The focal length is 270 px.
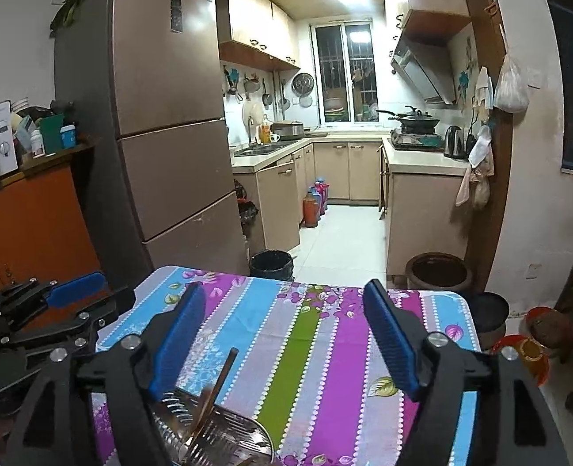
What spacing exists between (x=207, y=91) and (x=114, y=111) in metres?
0.455

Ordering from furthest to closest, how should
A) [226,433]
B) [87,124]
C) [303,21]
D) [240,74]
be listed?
[303,21] > [240,74] > [87,124] > [226,433]

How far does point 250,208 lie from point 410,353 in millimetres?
1708

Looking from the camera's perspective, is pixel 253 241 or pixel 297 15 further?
pixel 297 15

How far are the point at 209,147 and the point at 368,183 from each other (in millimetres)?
2203

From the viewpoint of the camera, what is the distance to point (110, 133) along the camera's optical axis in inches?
27.06

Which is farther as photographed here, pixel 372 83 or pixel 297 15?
pixel 372 83

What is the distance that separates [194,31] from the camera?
82.4cm

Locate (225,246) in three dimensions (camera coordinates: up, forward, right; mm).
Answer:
(-62, 1240, -281)

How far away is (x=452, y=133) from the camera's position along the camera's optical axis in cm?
142.4

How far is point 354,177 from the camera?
2896 mm

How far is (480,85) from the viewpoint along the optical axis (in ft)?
2.934

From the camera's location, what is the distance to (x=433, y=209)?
1374mm

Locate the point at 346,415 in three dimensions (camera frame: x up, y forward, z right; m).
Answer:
(-0.253, 0.307, 0.083)

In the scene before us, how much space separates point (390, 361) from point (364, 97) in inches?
138.46

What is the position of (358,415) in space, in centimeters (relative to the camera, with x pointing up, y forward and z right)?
(-25.3, 30.4, 9.9)

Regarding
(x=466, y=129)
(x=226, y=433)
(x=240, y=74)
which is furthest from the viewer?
(x=240, y=74)

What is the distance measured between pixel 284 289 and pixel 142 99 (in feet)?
2.369

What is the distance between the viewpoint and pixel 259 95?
271.3cm

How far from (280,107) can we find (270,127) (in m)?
0.571

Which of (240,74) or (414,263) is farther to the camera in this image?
(240,74)

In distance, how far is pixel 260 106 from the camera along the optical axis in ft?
9.051

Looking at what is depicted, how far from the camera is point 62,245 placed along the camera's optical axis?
0.704 metres
